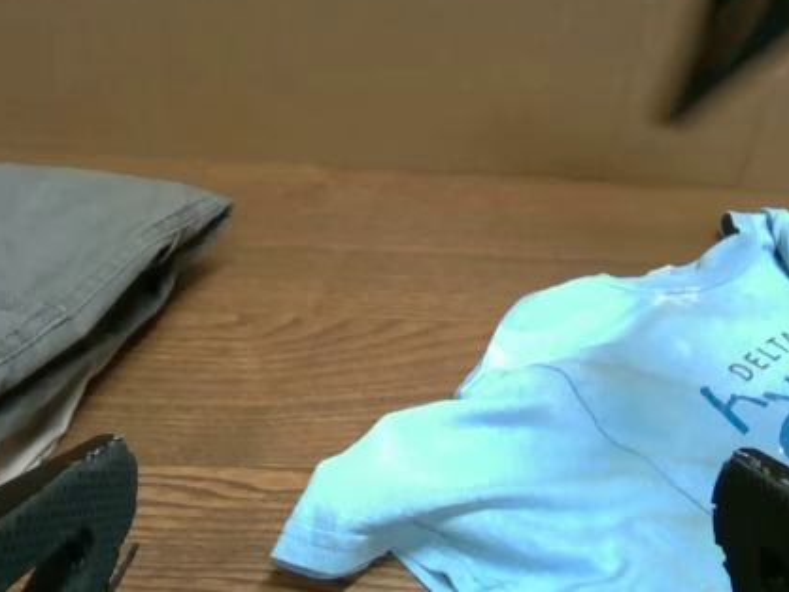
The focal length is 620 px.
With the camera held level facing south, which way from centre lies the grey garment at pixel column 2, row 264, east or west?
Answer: east
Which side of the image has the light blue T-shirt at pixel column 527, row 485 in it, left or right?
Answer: right
